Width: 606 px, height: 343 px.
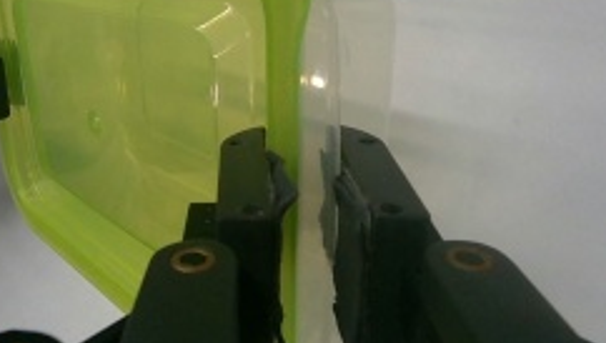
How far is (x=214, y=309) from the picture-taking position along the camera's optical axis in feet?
0.199

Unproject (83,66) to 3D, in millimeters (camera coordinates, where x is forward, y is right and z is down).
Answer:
(175, -74, -35)

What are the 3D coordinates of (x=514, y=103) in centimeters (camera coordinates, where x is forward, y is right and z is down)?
(16.1, 6.0, -2.0)

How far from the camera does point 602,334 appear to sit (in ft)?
0.436

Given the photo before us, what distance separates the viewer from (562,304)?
139 mm

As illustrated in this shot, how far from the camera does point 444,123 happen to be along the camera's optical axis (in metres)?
0.171

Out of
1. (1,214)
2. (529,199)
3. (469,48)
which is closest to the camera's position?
(529,199)

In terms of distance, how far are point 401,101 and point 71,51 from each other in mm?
112

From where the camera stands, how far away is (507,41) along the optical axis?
0.169m

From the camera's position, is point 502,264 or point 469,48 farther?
point 469,48

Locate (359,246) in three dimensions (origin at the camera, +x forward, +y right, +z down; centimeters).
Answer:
(8.0, 0.8, 1.1)

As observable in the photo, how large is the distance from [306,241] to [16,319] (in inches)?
8.57

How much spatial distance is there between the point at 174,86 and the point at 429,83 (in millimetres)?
81

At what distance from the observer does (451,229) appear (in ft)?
0.522

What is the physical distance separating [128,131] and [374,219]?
121 mm

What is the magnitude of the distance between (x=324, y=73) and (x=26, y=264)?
23.4 cm

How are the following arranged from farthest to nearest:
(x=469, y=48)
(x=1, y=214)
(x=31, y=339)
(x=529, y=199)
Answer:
(x=1, y=214)
(x=469, y=48)
(x=529, y=199)
(x=31, y=339)

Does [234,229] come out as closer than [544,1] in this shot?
Yes

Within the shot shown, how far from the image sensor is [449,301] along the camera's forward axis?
6.4cm

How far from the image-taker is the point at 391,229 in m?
0.076

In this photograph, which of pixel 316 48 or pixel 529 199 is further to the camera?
pixel 529 199

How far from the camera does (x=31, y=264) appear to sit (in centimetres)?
26.1
